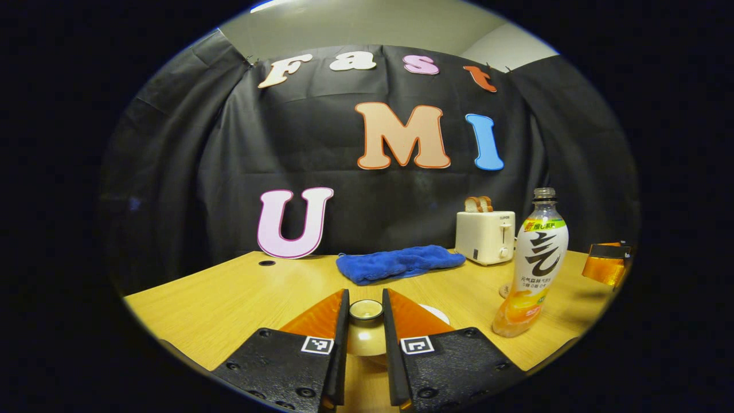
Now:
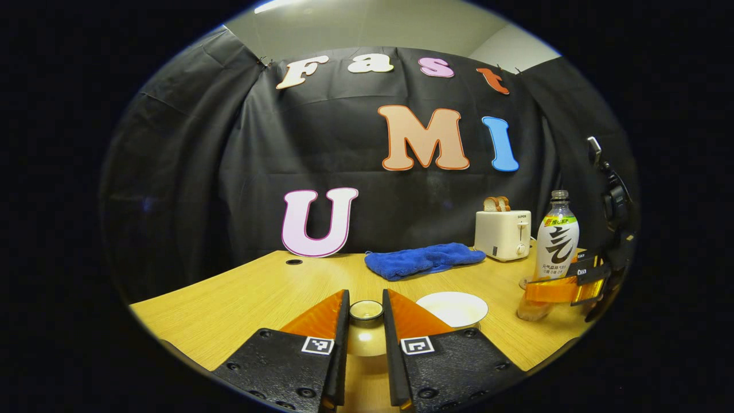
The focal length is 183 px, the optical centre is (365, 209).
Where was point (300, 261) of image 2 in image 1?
[273, 263]
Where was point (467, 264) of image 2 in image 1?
[444, 268]
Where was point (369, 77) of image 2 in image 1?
[350, 74]
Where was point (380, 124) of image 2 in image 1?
[357, 122]
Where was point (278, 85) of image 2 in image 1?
[260, 84]
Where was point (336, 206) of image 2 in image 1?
[311, 206]
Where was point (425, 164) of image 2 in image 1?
[403, 162]
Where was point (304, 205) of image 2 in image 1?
[279, 205]
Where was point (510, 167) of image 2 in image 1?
[494, 165]
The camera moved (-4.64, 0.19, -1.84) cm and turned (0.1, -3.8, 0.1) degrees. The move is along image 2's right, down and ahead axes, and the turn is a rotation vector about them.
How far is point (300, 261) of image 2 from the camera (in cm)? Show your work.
Match in image 1: (273, 263)
Lens distortion: too large to triangulate
Estimated depth ≈ 53.3 cm
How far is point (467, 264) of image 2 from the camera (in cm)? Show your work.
Match in image 1: (444, 268)
Lens distortion: too large to triangulate
Estimated depth ≈ 44.7 cm
